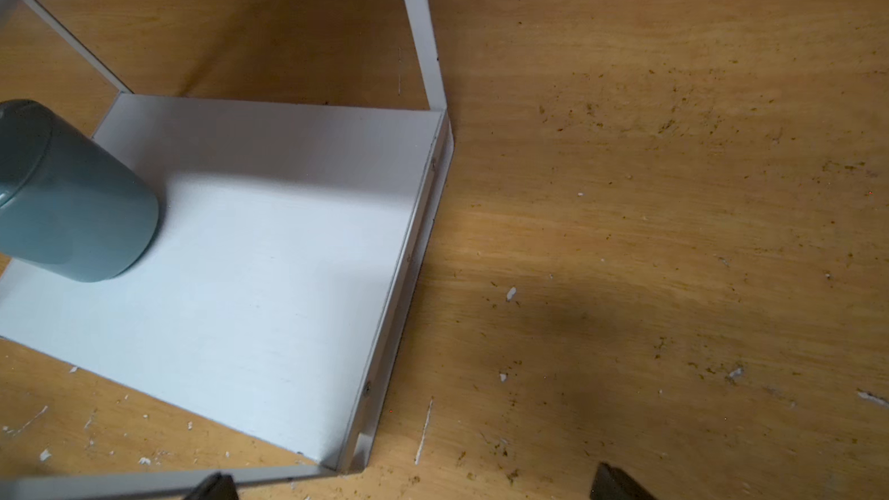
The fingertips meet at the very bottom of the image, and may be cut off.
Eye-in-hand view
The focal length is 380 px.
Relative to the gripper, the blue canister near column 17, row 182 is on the left.
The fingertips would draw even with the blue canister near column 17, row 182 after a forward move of 11.7 cm.
